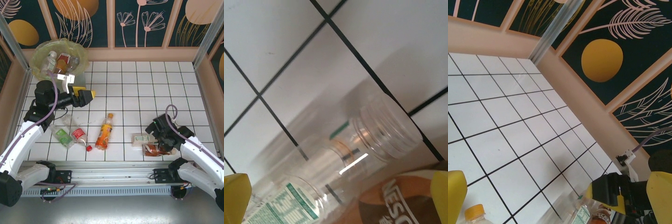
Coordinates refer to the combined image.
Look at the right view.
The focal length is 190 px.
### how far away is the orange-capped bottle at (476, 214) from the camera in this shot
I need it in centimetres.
29.6

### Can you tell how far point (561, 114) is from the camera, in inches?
29.5

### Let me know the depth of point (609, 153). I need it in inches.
33.1

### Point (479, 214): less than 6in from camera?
No

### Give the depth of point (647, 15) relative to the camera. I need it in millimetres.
663

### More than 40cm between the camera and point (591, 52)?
Yes

